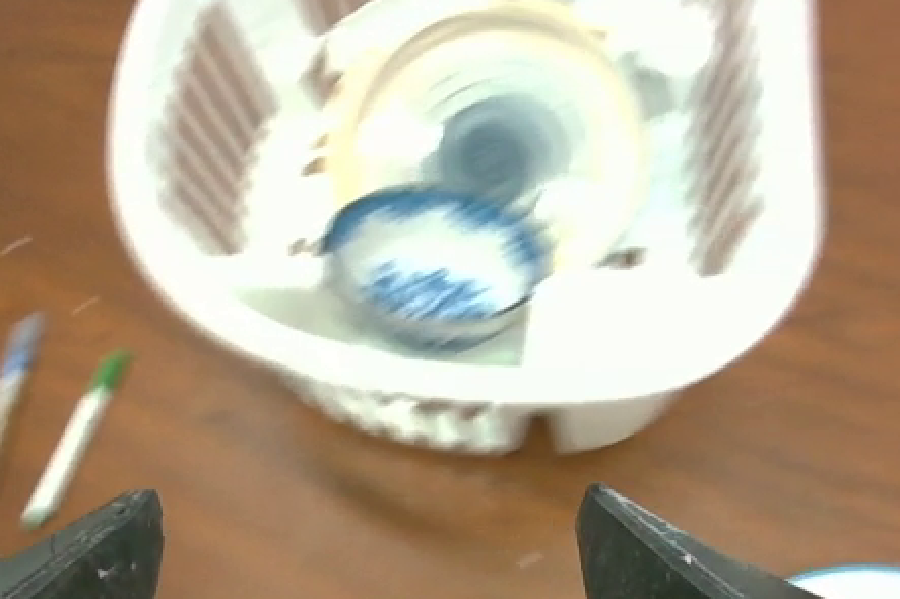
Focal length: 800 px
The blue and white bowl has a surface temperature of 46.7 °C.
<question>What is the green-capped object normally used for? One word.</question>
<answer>Writing</answer>
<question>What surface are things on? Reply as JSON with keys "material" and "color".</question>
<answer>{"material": "wood", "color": "brown"}</answer>
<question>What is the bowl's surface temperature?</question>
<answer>46.7 °C</answer>
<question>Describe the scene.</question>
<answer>A white plastic basket with slatted sides holds dishes, including a blue and white bowl, on a brown wooden surface. Two markers, one with a green cap and one with a blue cap, lie to the left. Dark gripper fingers show at the bottom, and the image is blurry.</answer>
<question>What lateral offset separates the white slatted basket located at <785, 218> from the gripper's fingertips?</question>
<answer>right by 6.6 in</answer>
<question>Is the white slatted basket located at <785, 218> beyond where the jaws end up after a 3 in advance along their pointing direction?</question>
<answer>yes</answer>
